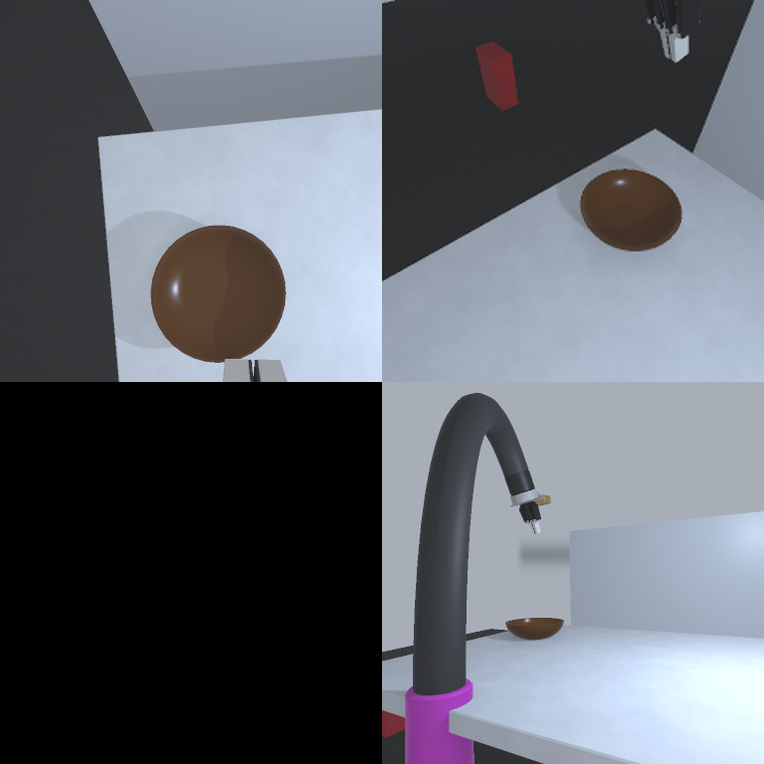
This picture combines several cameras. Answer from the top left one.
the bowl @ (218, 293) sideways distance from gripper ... 21 millimeters left
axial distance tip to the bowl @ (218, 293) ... 272 millimeters
